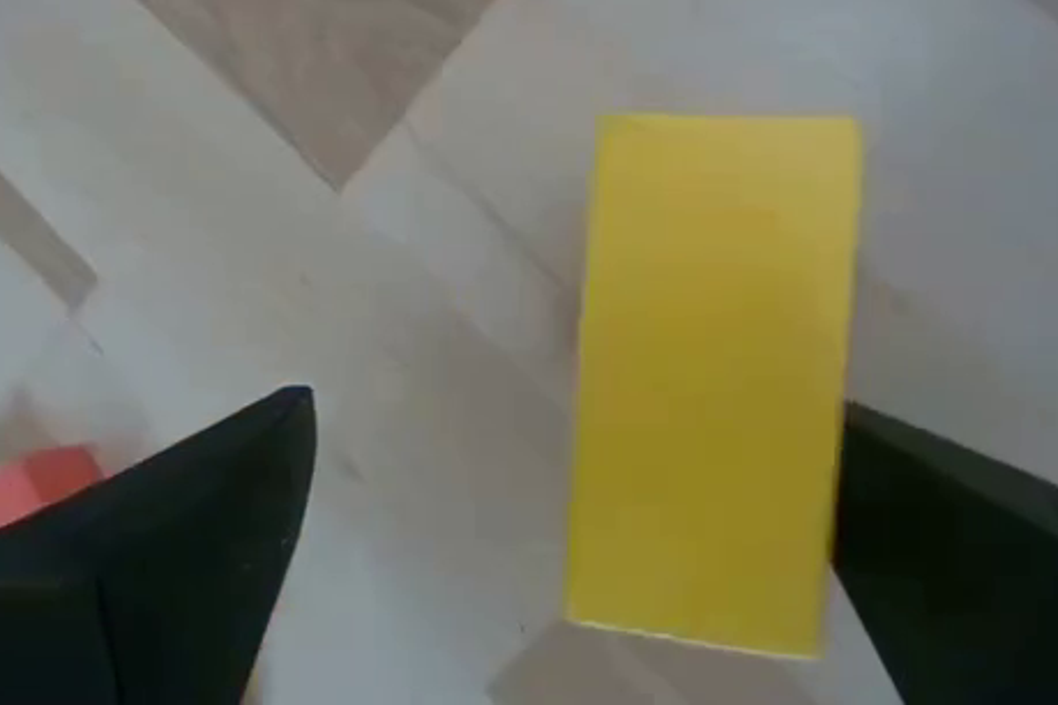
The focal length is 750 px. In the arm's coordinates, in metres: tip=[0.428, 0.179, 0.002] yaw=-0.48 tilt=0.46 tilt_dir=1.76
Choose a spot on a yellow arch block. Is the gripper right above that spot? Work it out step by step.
Yellow arch block: pixel (715, 369)
Going straight down, the gripper lands at: (575, 411)
Gap right in the image: about 0.022 m
Gap up in the image: about 0.010 m
Image right, in the arm's axes = (cos(yaw), sin(yaw)) = (cos(-0.48), sin(-0.48)) = (0.887, -0.462)
Image up, in the arm's axes = (-sin(yaw), cos(yaw)) = (0.462, 0.887)
Move = gap right * image right + gap up * image up = 0.022 * (0.887, -0.462) + 0.010 * (0.462, 0.887) = (0.024, -0.001) m
Target = tip + move = (0.428, 0.179) + (0.024, -0.001) = (0.452, 0.178) m
Length of the move = sqrt(0.024^2 + (-0.001)^2) = 0.024 m
Lined up (within 0.02 m)? 0.024 >= 0.02, so no
